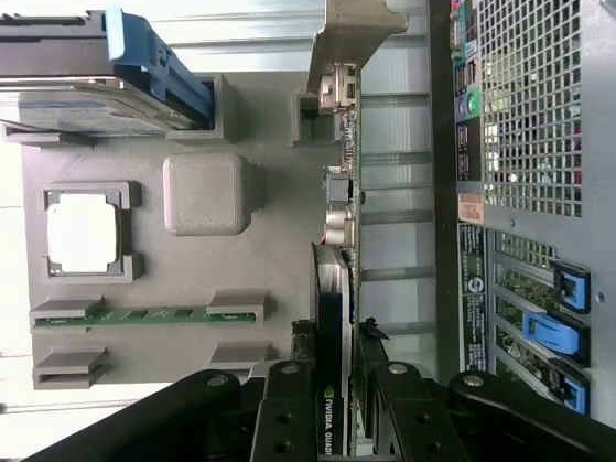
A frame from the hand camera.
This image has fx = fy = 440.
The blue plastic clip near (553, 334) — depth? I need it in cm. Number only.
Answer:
16.9
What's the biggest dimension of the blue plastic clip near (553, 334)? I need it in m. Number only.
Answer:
0.024
